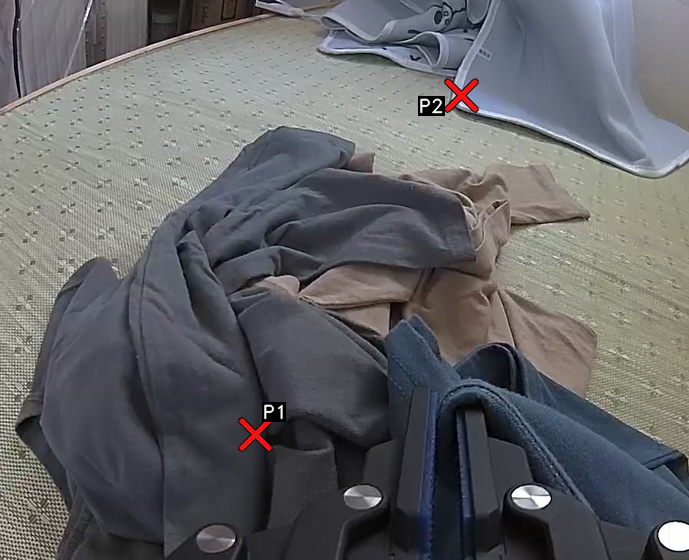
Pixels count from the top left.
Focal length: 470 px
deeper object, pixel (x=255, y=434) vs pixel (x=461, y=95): Pixel (x=461, y=95)
